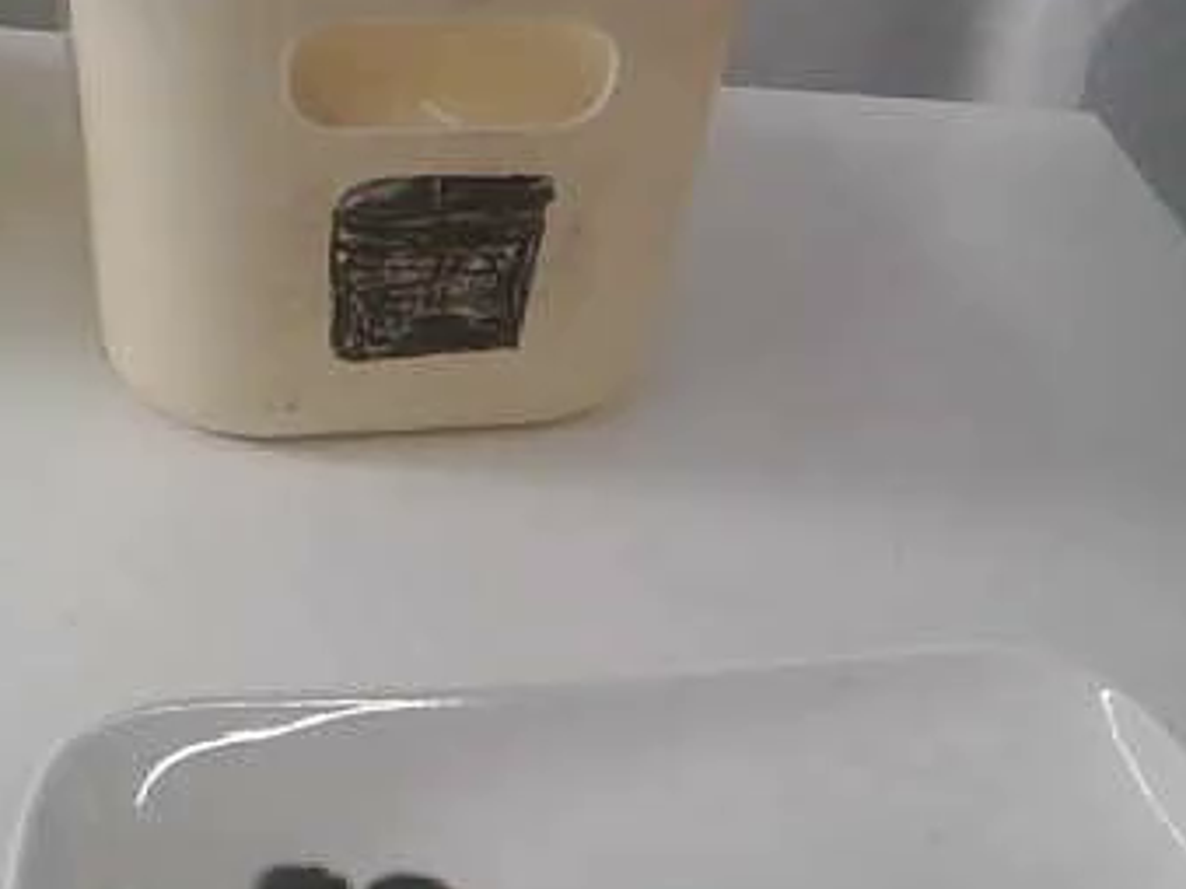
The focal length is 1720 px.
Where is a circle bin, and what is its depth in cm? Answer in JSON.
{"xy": [400, 82], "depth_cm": 58.8}
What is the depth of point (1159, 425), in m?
0.508
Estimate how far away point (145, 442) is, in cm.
48.2
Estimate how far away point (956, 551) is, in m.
0.452
